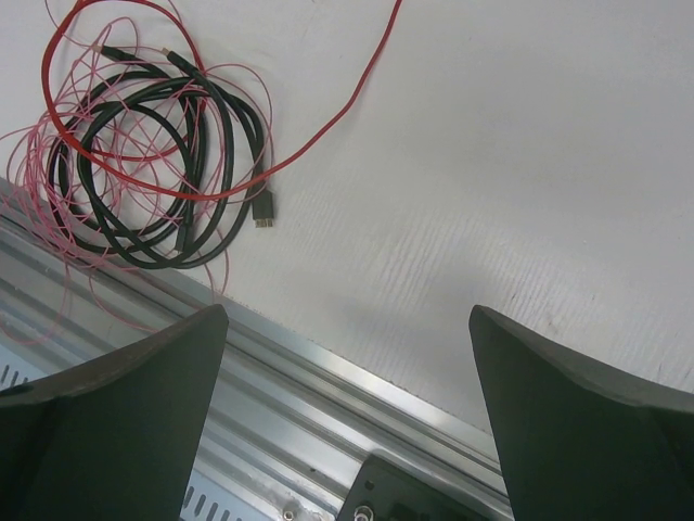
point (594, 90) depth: 0.263 m
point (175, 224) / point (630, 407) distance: 0.316 m
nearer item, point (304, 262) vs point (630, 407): point (630, 407)
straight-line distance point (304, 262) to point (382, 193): 0.073 m
